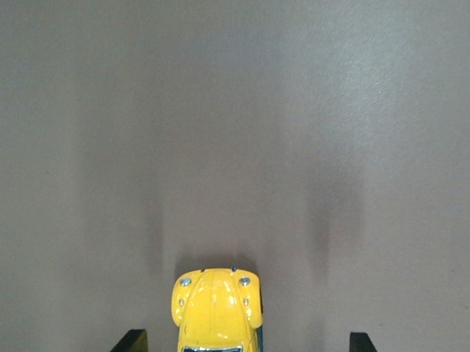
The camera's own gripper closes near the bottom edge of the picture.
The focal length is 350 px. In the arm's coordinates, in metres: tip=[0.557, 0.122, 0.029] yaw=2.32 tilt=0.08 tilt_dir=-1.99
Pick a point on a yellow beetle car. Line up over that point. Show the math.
Yellow beetle car: at (216, 349)
Going straight down, the gripper lands at: (252, 335)
Offset right in the image ~ -0.016 m
Offset up in the image ~ -0.004 m
Image right, in the arm's axes = (cos(yaw), sin(yaw)) = (cos(2.32), sin(2.32)) = (-0.681, 0.732)
Image up, in the arm's axes = (-sin(yaw), cos(yaw)) = (-0.732, -0.681)
Move = offset right * image right + offset up * image up = -0.016 * (-0.681, 0.732) + (-0.004) * (-0.732, -0.681) = (0.014, -0.009) m
Goal = tip + move = (0.557, 0.122) + (0.014, -0.009) = (0.571, 0.113) m
Distance to move = sqrt(0.014**2 + (-0.009)**2) = 0.017 m
Lined up to begin with (within 0.02 m)? 0.017 < 0.02, so yes
